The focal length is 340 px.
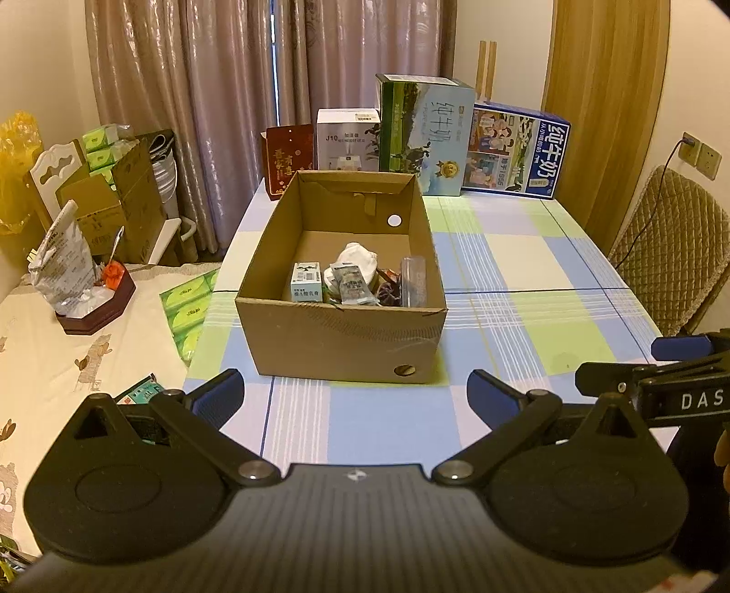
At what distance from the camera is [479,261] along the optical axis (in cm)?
59.8

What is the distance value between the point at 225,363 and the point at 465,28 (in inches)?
60.02

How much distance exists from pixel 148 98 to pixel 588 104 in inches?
75.32

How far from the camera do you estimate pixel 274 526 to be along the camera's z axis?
0.144 feet

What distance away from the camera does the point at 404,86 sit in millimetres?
597

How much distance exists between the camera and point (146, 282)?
0.953 meters

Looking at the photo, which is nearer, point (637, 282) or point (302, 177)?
point (302, 177)

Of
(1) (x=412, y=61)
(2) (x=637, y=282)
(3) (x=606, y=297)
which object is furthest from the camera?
(1) (x=412, y=61)

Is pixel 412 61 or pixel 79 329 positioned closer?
pixel 79 329

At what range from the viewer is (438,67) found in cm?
133.3

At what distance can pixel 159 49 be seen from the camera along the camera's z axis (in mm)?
1107

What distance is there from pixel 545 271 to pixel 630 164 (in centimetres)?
74.9

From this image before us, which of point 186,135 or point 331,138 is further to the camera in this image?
point 186,135

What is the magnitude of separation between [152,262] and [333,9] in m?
1.329

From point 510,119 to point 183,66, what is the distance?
1.450 metres

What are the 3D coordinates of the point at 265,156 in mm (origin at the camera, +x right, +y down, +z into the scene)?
(-206, -294, 699)

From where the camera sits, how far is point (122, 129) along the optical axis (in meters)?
1.053

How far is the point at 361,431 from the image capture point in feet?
1.173

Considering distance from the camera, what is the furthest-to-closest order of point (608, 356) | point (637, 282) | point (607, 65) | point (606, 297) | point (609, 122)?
point (637, 282), point (609, 122), point (607, 65), point (606, 297), point (608, 356)

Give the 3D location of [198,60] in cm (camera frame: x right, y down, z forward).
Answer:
(-74.4, -106.6, 119.5)

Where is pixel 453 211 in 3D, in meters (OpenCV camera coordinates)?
(0.219, -0.172, 0.734)

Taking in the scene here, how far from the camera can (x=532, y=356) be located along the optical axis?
43.7 centimetres

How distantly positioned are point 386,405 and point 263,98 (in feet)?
5.061
